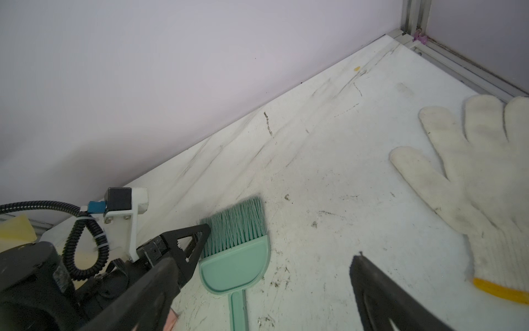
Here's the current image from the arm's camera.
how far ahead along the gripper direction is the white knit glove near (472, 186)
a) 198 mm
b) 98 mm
b
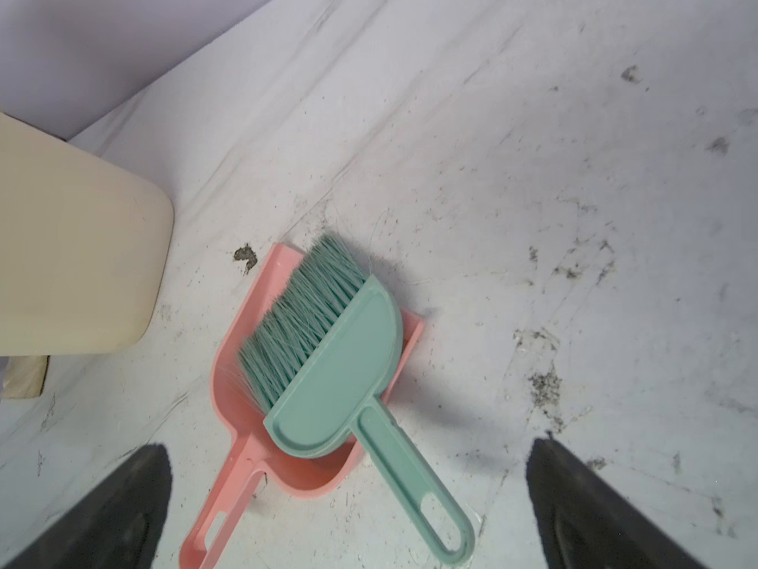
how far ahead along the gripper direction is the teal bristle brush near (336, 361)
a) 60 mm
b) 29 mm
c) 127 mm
c
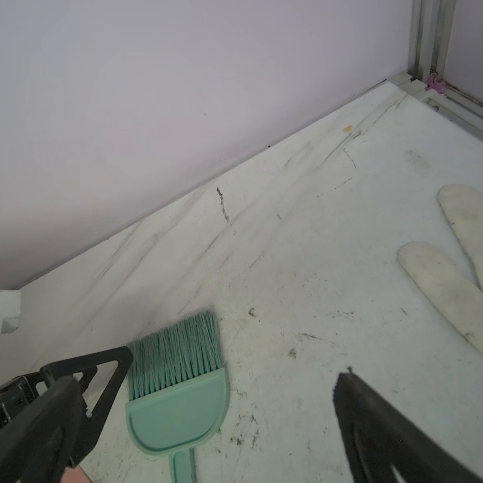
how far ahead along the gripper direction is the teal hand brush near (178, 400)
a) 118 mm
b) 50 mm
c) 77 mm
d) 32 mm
a
